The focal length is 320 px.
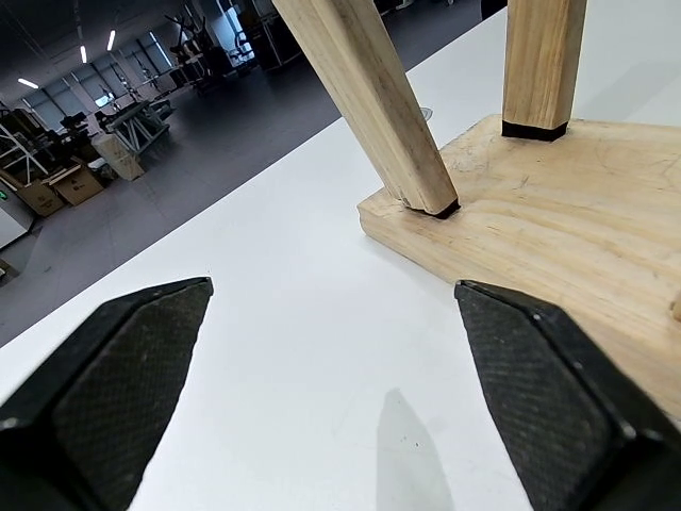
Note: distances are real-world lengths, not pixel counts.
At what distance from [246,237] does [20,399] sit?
282 millimetres

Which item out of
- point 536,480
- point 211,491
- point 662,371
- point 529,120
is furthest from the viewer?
point 529,120

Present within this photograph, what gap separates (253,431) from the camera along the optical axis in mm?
174

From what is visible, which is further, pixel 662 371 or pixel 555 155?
pixel 555 155

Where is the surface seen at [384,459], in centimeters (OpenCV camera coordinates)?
(2.0, 8.2, 14.2)

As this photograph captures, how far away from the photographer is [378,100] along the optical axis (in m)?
0.17

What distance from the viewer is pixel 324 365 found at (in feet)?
0.61

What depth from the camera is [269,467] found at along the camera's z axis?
0.520 ft

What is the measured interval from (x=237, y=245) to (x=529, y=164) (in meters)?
0.25

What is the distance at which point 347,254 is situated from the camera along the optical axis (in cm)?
25.2

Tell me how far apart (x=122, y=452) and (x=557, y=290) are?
15.7 cm

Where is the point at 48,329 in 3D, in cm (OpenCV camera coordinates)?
(-29.8, 5.9, 32.8)

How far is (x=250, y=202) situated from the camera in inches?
14.80

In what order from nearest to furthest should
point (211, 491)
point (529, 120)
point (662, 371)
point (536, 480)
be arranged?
point (536, 480) < point (662, 371) < point (211, 491) < point (529, 120)

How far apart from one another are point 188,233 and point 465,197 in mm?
305

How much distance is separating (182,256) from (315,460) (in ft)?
0.88

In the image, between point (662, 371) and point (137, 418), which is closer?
point (137, 418)

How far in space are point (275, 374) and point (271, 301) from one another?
0.06m

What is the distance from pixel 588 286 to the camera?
0.13 meters

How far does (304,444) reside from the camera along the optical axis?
0.523ft

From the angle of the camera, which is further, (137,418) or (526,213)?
(526,213)

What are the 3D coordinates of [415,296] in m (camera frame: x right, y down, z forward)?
(0.048, 0.015, 0.203)

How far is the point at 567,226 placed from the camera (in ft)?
0.53
